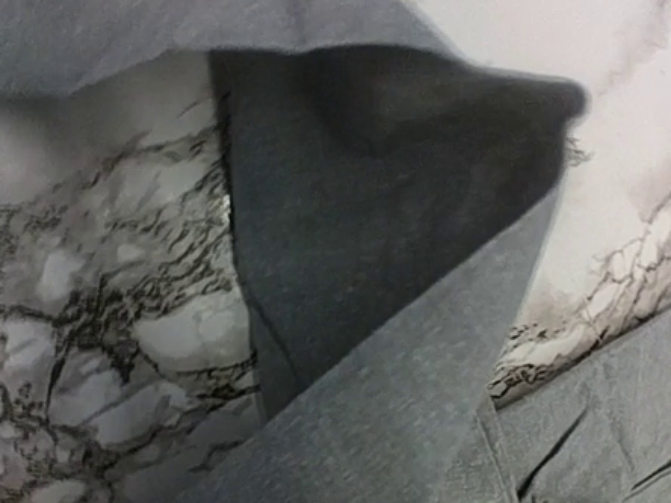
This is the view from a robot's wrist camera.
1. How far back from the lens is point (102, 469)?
0.140 meters
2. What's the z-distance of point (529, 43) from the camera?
0.185 meters
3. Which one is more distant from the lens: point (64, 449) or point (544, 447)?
Point (544, 447)
